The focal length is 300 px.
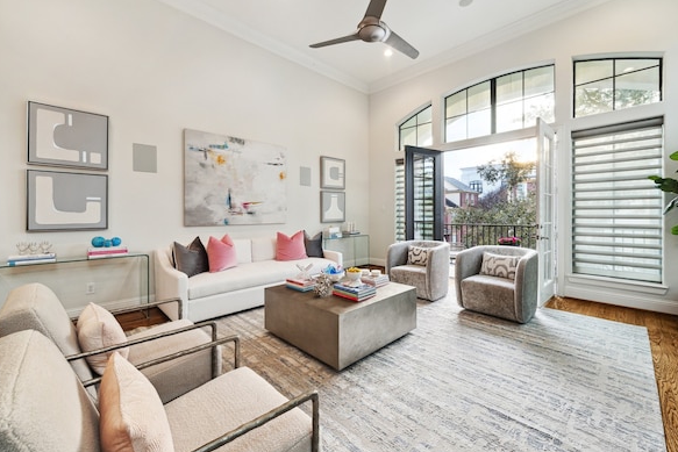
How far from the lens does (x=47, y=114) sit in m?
3.11

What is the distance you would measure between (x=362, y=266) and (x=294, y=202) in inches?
85.5

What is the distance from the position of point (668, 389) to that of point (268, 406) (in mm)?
2662

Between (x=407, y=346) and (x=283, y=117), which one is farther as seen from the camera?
(x=283, y=117)

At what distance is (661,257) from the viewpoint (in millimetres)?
3420

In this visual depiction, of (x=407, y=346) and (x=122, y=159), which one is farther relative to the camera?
(x=122, y=159)

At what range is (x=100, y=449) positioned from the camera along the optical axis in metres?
0.83

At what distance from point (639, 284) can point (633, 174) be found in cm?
133

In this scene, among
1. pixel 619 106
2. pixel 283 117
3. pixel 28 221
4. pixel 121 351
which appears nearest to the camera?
pixel 121 351

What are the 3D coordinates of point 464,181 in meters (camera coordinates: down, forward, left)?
(-1.23, 8.20, -3.48)

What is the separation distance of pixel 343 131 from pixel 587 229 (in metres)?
4.38

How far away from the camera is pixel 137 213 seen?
3.70 metres

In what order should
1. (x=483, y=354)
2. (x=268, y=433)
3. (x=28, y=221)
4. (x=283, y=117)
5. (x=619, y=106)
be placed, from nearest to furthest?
(x=268, y=433), (x=483, y=354), (x=28, y=221), (x=619, y=106), (x=283, y=117)

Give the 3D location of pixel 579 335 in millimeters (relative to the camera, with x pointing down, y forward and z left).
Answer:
(1053, 2854, -2326)

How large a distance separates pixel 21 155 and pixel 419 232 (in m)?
5.10

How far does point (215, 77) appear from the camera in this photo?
169 inches

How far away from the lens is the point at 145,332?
1864mm

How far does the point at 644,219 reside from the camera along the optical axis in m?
3.53

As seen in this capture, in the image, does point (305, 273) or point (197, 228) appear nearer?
point (305, 273)

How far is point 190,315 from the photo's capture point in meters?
3.20

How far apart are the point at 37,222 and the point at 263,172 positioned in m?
2.63

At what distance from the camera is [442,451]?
61.0 inches

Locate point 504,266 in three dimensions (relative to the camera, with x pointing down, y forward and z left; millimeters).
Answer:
(474, 3471, -1936)
